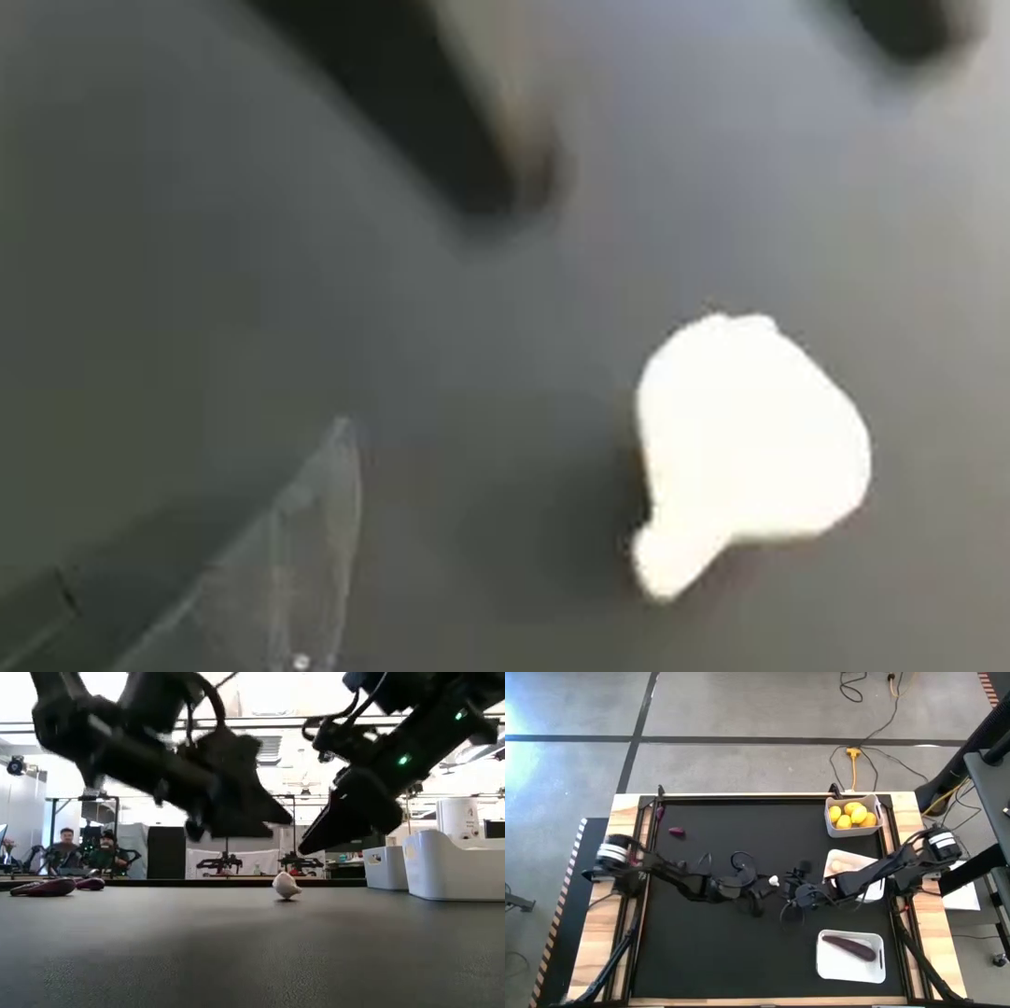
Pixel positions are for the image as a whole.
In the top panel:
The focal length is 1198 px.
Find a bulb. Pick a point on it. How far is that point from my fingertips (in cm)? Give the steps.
Where the fingertips would meet: pixel (723, 484), depth ≈ 10.9 cm
Bulb: pixel (743, 453), depth ≈ 16.7 cm
Ahead = object depth - fingertip depth = 16.7 - 10.9 = 5.8 cm
Right of the fingertips ≈ 0.8 cm
Down from the fingertips ≈ 0.6 cm
Distance = √(ahead² + right² + down²) = √(5.8² + 0.8² + 0.6²) = 5.9 cm
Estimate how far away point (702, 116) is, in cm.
21.6
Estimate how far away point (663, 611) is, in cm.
17.1
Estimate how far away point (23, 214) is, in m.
0.170
